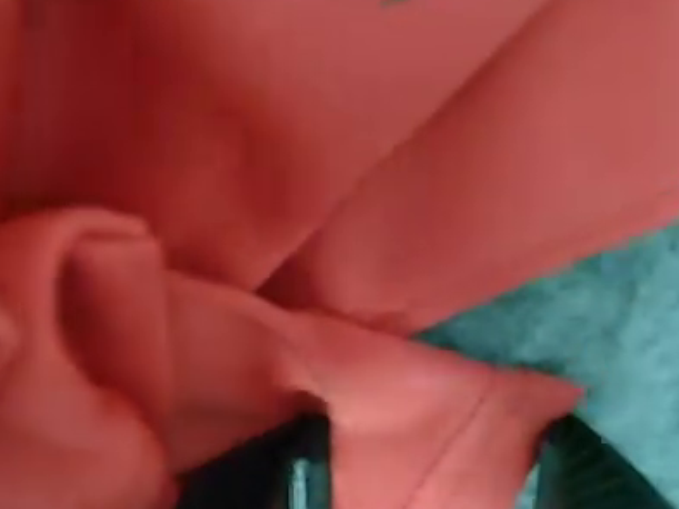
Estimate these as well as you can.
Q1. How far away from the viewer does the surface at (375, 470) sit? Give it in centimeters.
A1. Approximately 11.8 cm.

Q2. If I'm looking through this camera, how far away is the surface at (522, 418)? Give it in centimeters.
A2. Approximately 11.3 cm.

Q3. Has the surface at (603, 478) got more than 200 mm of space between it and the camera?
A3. Nope.

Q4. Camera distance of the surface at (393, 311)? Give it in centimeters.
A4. Approximately 10.5 cm.

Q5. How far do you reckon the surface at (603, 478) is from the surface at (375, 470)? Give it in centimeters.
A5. Approximately 3.4 cm.

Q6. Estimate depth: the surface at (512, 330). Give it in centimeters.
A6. Approximately 10.7 cm.

